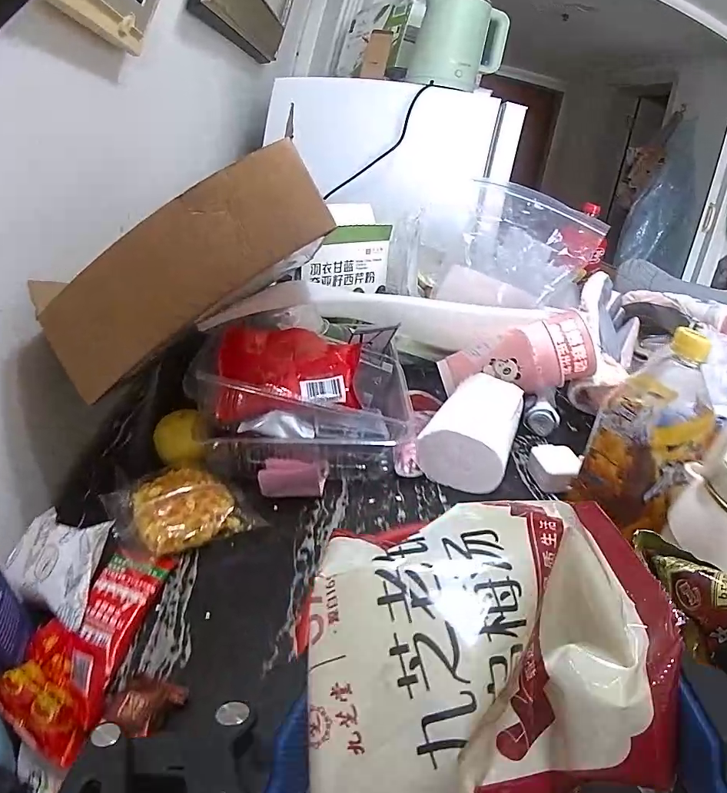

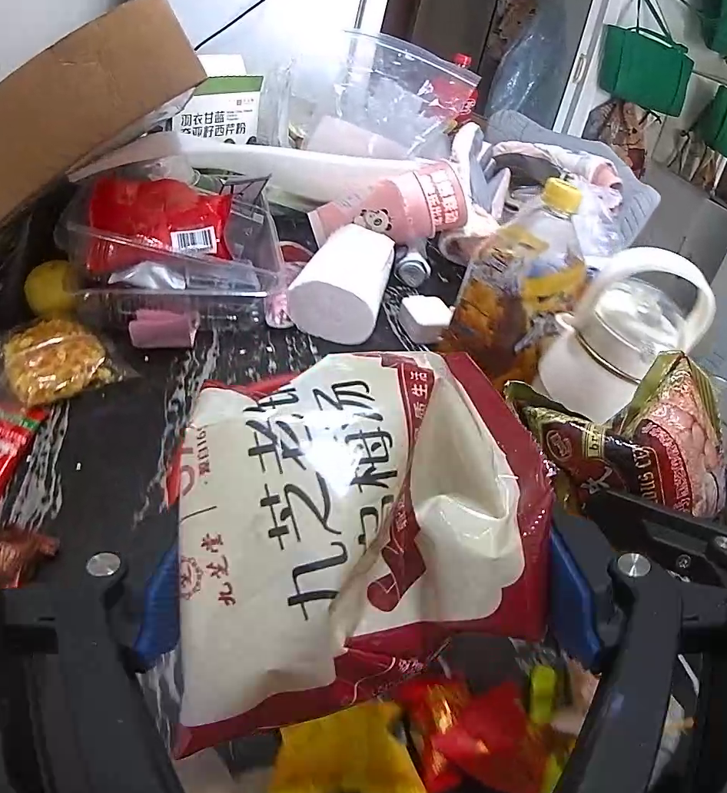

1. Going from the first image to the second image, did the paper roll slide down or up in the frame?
up
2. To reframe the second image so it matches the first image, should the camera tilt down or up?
up
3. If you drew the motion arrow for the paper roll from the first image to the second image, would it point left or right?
left
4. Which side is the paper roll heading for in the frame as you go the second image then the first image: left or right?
right
